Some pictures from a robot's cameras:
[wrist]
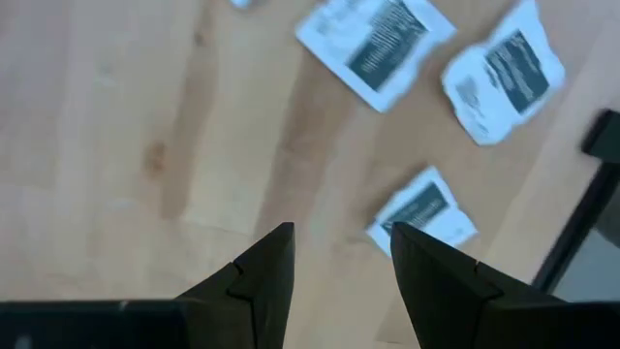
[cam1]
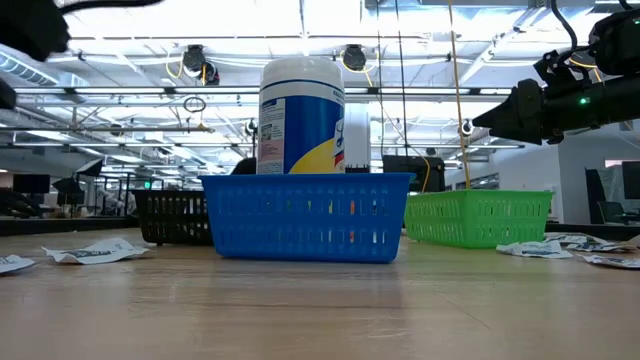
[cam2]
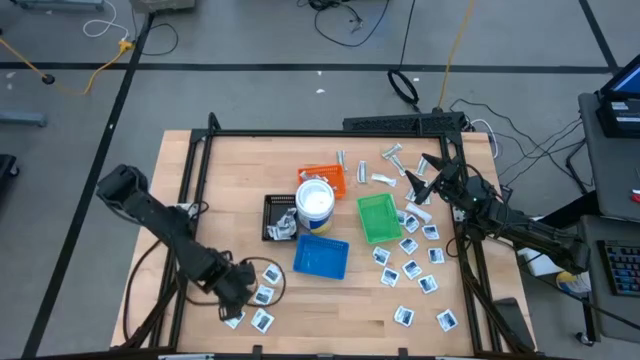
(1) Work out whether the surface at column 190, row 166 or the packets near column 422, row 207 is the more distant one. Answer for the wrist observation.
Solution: The farther one is the packets near column 422, row 207.
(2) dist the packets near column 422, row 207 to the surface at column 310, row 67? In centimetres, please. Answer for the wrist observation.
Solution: Estimated: 9.5 centimetres.
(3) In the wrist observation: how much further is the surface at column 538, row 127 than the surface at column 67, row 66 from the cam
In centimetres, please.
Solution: The gap is 4.0 centimetres.
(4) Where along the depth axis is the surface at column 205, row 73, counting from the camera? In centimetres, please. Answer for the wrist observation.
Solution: It's about 13.7 centimetres away.
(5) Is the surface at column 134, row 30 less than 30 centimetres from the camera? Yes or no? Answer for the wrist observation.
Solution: yes
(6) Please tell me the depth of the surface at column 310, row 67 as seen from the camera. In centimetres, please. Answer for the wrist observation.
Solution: 14.3 centimetres, roughly.
